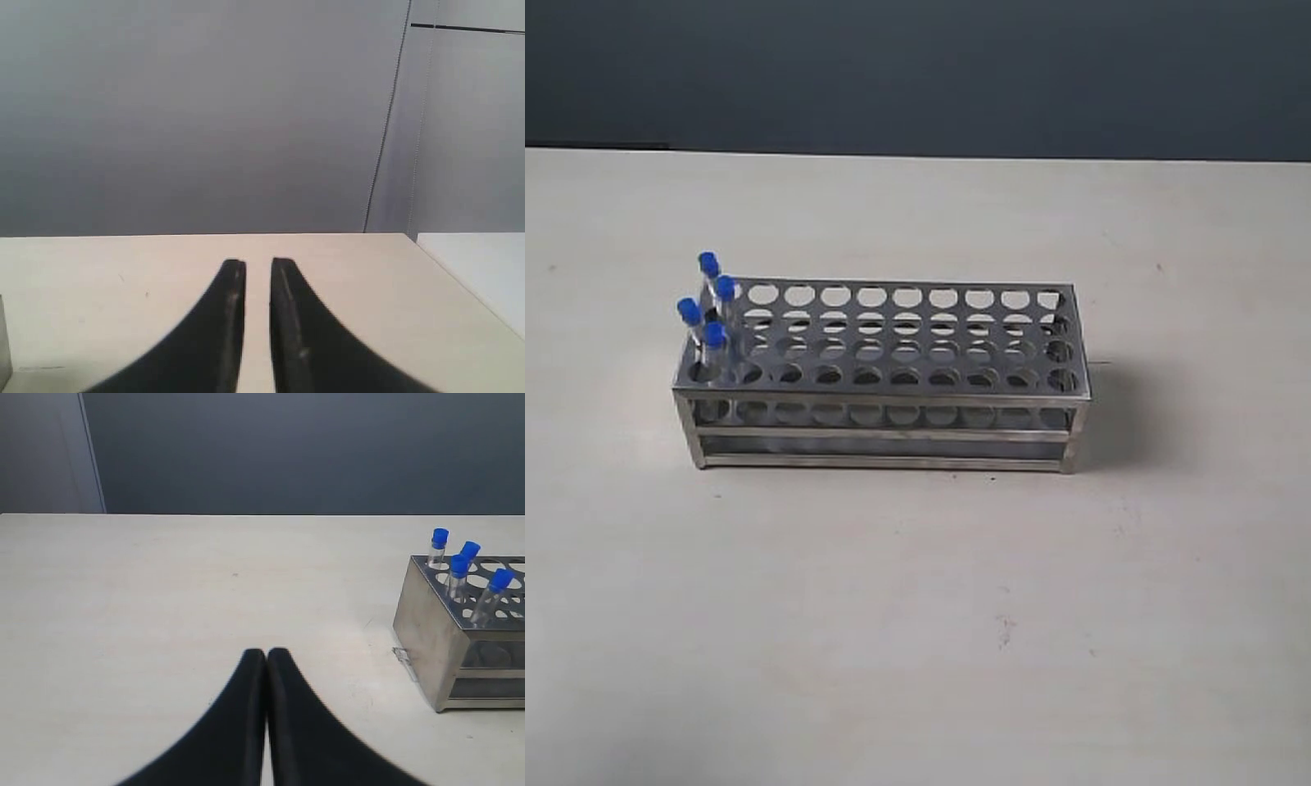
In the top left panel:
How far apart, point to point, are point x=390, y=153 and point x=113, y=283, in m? 0.684 meters
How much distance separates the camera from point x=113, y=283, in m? 0.545 meters
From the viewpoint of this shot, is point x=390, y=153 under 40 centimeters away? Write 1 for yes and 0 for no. 0
